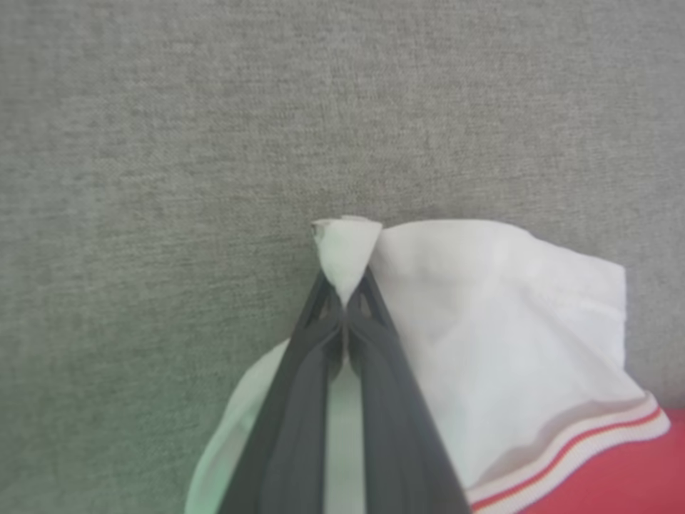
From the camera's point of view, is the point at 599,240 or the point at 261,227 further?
the point at 599,240

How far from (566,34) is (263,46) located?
0.12 metres

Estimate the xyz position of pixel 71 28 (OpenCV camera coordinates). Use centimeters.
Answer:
(-7.7, -6.5, 9.8)

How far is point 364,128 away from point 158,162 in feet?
0.20

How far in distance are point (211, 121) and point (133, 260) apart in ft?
0.15

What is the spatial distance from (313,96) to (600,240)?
0.394 feet

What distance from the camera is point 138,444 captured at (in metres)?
0.10

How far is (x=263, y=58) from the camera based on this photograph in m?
0.11

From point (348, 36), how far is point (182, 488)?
0.15 m

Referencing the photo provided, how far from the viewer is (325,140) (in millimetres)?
110

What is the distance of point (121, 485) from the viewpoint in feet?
0.34

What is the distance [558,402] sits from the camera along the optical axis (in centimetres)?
11.6

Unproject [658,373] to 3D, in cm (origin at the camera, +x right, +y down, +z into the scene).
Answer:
(13.5, 5.0, 14.0)

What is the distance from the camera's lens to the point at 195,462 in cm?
10.7

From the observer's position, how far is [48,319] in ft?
0.32

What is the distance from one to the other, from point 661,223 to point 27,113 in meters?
0.23

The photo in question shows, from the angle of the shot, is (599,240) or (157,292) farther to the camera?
(599,240)

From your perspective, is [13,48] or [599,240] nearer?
[13,48]

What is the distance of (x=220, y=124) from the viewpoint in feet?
0.34

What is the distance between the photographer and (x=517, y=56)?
0.399ft

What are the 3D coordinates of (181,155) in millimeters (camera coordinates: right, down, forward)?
(-47, -30, 103)
